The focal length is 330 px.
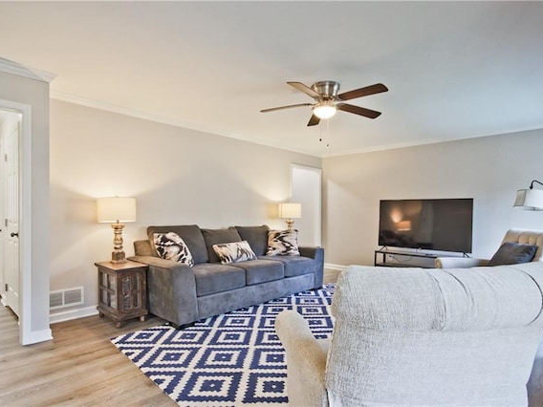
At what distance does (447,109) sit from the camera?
3770mm

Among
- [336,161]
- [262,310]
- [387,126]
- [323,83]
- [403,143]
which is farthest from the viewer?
[336,161]

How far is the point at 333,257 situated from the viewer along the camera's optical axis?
655 centimetres

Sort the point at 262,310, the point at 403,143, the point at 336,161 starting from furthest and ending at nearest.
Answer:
the point at 336,161
the point at 403,143
the point at 262,310

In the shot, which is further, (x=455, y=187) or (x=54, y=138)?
(x=455, y=187)

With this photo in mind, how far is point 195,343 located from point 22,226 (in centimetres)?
179

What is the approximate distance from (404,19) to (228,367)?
104 inches

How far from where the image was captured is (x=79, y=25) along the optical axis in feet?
6.86

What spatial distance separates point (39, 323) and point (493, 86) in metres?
4.65

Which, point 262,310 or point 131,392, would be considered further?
point 262,310

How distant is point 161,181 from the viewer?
165 inches

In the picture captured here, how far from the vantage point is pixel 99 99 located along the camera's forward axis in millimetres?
3535

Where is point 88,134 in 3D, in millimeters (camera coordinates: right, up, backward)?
(-2025, 766, -3558)

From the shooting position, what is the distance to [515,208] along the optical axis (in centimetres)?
455

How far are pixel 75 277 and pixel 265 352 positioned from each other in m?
2.24

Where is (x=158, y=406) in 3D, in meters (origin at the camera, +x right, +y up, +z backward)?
(-0.67, -1.21, -1.92)

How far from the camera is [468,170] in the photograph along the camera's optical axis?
5.03 meters

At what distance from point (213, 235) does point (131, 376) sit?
228cm

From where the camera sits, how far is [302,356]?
1199 millimetres

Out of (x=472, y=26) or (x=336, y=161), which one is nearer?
(x=472, y=26)

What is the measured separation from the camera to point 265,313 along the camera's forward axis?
144 inches

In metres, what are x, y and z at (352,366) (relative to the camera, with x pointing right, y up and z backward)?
(0.22, -0.45, -0.90)

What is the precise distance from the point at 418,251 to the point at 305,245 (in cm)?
210
